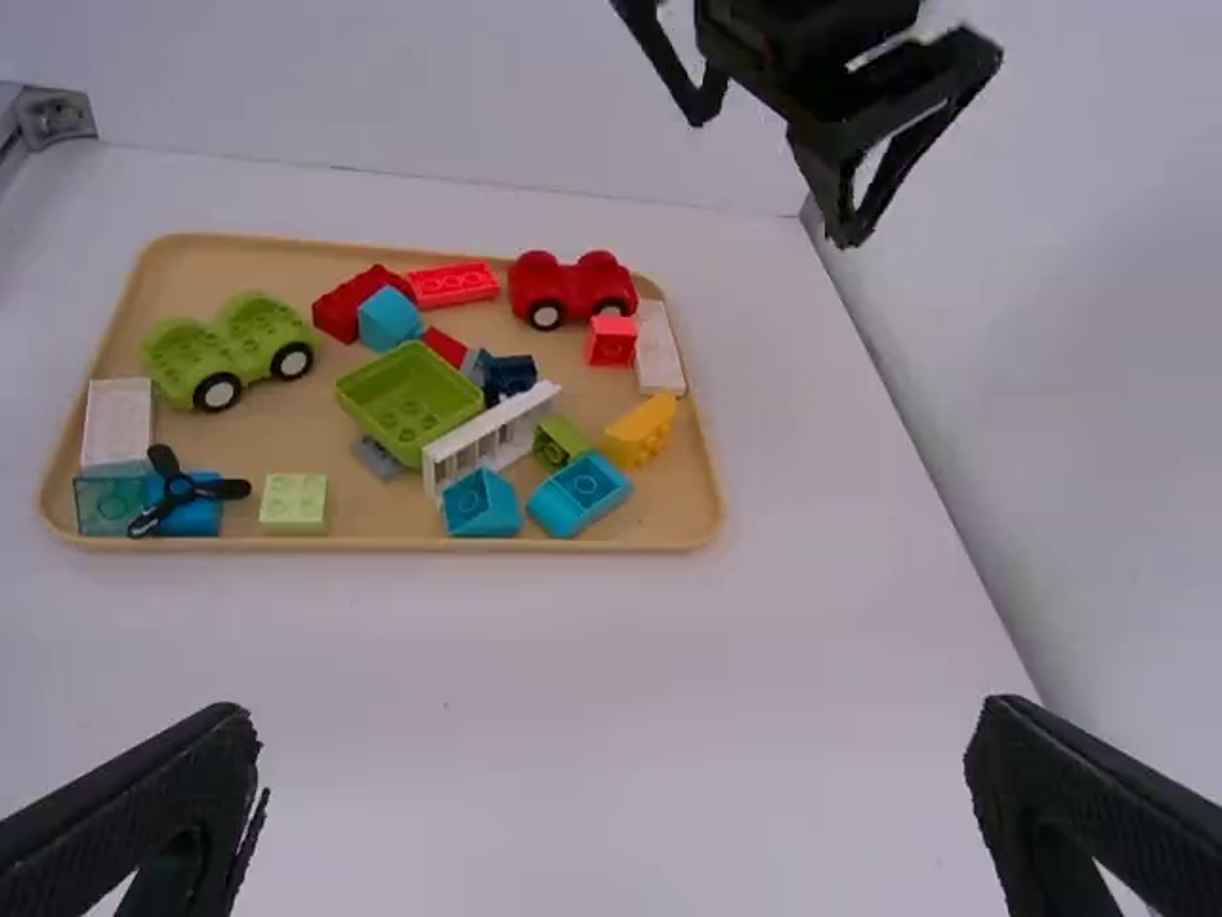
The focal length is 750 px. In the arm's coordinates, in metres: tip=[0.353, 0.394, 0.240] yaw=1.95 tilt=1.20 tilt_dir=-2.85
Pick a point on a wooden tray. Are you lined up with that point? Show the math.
Wooden tray: at (631, 537)
Where the gripper would land, going straight down: below the picture
Gap right in the picture ≈ 0.067 m
Gap up in the picture ≈ 0.237 m
Picture right, in the arm's axes = (cos(yaw), sin(yaw)) = (cos(1.95), sin(1.95)) = (-0.370, 0.929)
Picture up, in the arm's axes = (-sin(yaw), cos(yaw)) = (-0.929, -0.370)
Move = gap right · picture right + gap up · picture up = 0.067 · (-0.370, 0.929) + 0.237 · (-0.929, -0.370) = (-0.245, -0.025) m
Target = tip + move = (0.353, 0.394) + (-0.245, -0.025) = (0.108, 0.369) m
Distance to move = √((-0.245)² + (-0.025)²) = 0.246 m
Lined up (within 0.02 m)? 0.246 ≥ 0.02, so no
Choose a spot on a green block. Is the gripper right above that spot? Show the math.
Green block: at (411, 400)
Where the gripper would land, going straight down: below the picture
Gap right in the picture ≈ -0.076 m
Gap up in the picture ≈ 0.297 m
Picture right, in the arm's axes = (cos(yaw), sin(yaw)) = (cos(1.95), sin(1.95)) = (-0.370, 0.929)
Picture up, in the arm's axes = (-sin(yaw), cos(yaw)) = (-0.929, -0.370)
Move = gap right · picture right + gap up · picture up = -0.076 · (-0.370, 0.929) + 0.297 · (-0.929, -0.370) = (-0.248, -0.180) m
Target = tip + move = (0.353, 0.394) + (-0.248, -0.180) = (0.105, 0.214) m
Distance to move = √((-0.248)² + (-0.180)²) = 0.306 m
Lined up (within 0.02 m)? 0.306 ≥ 0.02, so no
